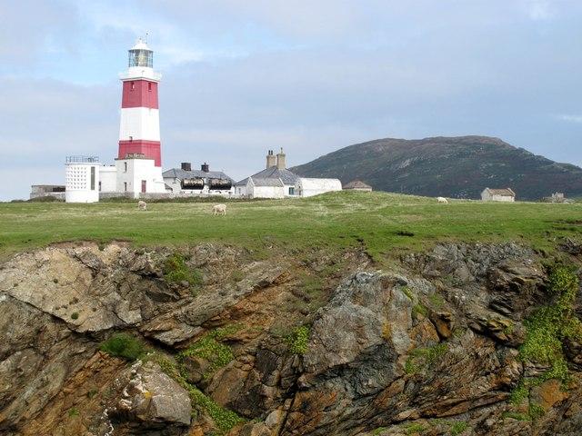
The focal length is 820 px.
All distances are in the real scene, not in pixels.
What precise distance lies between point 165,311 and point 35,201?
39.7m

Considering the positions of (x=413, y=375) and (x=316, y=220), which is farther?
(x=316, y=220)

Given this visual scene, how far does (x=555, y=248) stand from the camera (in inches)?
1576

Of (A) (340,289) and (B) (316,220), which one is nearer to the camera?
(A) (340,289)

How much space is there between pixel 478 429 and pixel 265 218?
58.0ft

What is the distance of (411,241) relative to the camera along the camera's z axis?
40.1 metres

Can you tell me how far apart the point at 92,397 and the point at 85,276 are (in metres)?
5.25

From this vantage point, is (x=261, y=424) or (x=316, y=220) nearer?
(x=261, y=424)

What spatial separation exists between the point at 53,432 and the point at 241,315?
8.94 m

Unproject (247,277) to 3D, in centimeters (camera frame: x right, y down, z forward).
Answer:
(-193, 266, 3659)

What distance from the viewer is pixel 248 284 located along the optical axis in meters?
36.0

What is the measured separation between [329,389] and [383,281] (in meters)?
5.12

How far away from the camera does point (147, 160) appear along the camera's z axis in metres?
74.9

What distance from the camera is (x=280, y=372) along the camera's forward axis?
33.8 m

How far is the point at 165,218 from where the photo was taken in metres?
47.7

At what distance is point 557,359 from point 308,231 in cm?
1345

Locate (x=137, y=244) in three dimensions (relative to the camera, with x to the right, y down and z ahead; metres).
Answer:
(-6.92, 1.21, 37.06)

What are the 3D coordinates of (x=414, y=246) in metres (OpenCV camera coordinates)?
(5.91, 1.37, 39.38)

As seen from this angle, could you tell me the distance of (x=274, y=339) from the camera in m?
34.7

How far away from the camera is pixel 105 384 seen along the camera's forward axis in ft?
110

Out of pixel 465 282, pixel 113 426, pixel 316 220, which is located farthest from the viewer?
pixel 316 220

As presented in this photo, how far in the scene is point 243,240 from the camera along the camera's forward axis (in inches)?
1549

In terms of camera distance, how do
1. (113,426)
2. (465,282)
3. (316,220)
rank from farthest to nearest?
(316,220)
(465,282)
(113,426)
